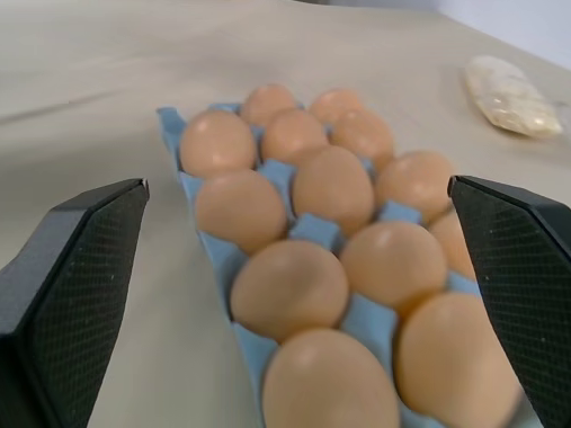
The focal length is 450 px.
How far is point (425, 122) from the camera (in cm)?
42.3
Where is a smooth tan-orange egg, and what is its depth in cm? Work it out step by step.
Pixel: (241, 211)
Edges: (202, 187), (285, 229)
Size in pixels = √((285 − 202)² + (229 − 187)²) = 93 px
Real size ≈ 4.3 cm
Distance = focal length × real size / size in pixels = 450 × 4.3 / 93 = 20.8 cm
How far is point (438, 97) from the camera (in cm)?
48.5
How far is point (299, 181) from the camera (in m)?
0.229
